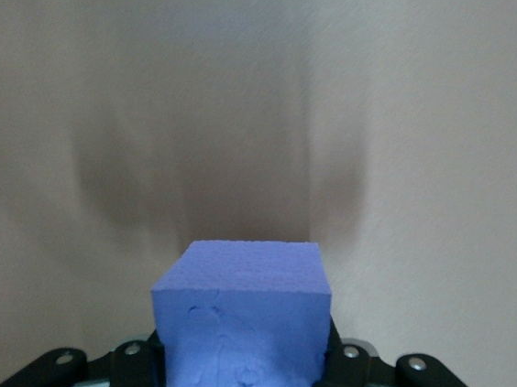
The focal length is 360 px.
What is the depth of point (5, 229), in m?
0.19
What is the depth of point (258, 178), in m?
0.18
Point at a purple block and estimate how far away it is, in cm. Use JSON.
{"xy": [241, 306], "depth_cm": 11.2}
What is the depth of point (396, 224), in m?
0.18
